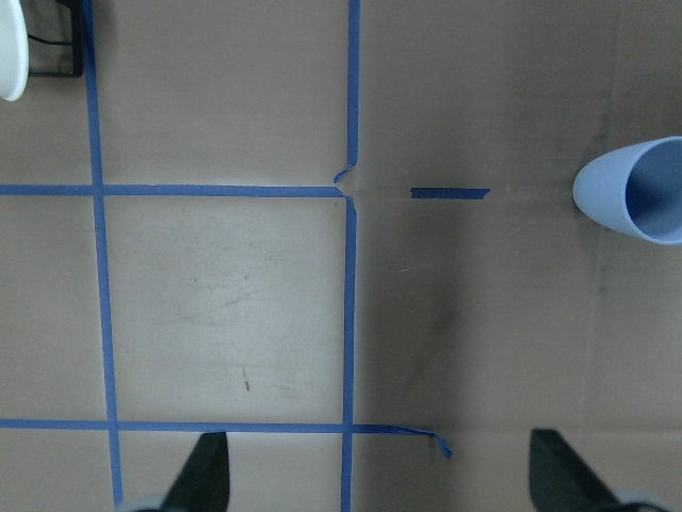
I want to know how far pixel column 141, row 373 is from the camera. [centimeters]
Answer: It's roughly 49.4 centimeters from the lens.
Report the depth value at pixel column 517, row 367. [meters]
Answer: I'd estimate 0.491 meters.
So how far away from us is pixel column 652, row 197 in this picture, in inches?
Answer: About 17.2 inches.
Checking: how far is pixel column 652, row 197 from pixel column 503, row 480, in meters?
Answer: Around 0.314 meters, point to point.
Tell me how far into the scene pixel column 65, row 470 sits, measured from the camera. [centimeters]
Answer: Approximately 51.2 centimeters.
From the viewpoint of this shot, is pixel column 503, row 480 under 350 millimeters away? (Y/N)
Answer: N.
